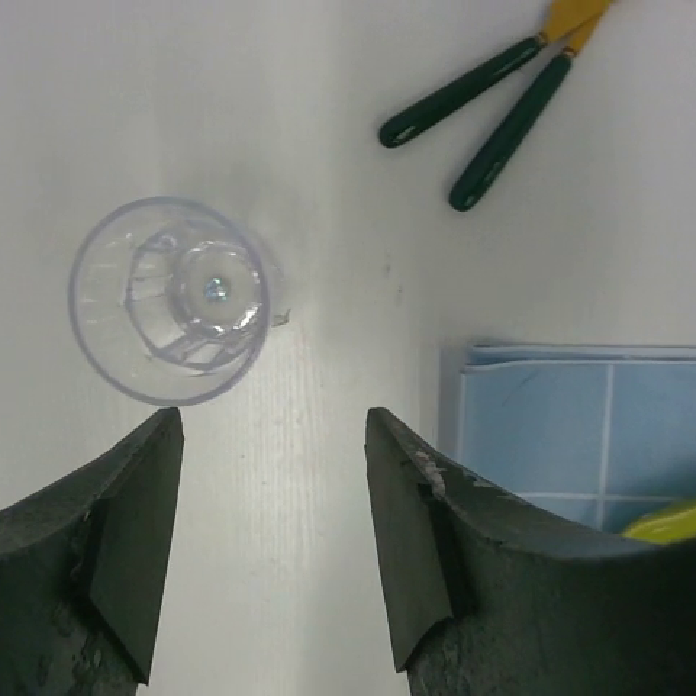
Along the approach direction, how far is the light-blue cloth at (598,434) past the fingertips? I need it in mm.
70 mm from the fingertips.
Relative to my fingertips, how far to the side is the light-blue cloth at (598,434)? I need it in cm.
Close to 16.8 cm right.
